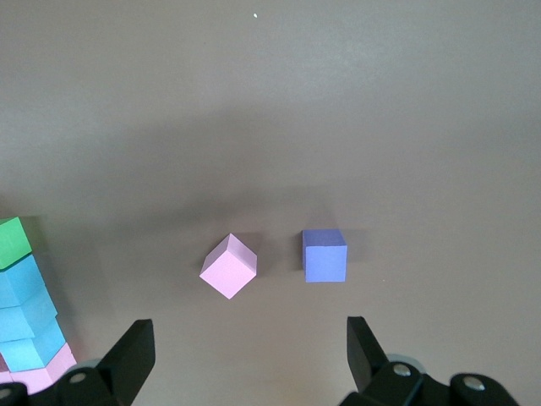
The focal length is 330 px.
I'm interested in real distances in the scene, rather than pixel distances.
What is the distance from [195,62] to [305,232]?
296 millimetres

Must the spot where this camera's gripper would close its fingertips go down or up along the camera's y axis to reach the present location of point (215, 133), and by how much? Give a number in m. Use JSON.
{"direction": "up", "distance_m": 0.163}

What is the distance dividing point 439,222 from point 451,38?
0.269 meters

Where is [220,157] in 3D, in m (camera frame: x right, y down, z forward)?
(-0.078, -0.069, 0.488)

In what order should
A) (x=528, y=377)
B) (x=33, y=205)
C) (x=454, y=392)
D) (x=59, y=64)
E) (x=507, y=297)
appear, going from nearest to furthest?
(x=454, y=392) < (x=59, y=64) < (x=33, y=205) < (x=507, y=297) < (x=528, y=377)

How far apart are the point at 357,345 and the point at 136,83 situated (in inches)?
17.89

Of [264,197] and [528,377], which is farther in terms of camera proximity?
[528,377]

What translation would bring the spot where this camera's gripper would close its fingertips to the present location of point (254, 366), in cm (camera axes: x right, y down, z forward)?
(-2.2, 24.7, 45.2)

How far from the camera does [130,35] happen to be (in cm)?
43.5

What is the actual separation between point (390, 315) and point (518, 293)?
0.730 ft

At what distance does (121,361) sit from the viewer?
11.5cm

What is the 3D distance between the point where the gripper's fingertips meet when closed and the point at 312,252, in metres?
0.319

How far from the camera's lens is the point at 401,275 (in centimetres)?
55.2

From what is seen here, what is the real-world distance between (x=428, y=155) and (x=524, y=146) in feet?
0.465

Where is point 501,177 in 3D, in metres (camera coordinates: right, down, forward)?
(0.352, -0.041, 0.497)

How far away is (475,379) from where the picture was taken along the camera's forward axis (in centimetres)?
9.6

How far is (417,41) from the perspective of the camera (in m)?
0.438

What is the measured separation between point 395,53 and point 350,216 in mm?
240

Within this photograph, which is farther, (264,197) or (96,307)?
(96,307)

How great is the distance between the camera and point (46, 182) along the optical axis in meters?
0.499

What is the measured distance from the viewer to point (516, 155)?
1.595 ft

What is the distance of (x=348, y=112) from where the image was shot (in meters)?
0.467

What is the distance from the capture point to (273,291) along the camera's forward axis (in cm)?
56.2

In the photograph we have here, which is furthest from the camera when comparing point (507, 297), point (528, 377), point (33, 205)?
point (528, 377)

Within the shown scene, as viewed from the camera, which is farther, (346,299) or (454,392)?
(346,299)

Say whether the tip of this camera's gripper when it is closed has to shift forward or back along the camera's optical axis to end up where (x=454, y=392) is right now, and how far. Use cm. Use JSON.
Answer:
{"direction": "back", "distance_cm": 6.8}

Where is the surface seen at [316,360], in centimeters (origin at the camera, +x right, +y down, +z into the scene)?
(8.3, 29.4, 61.1)
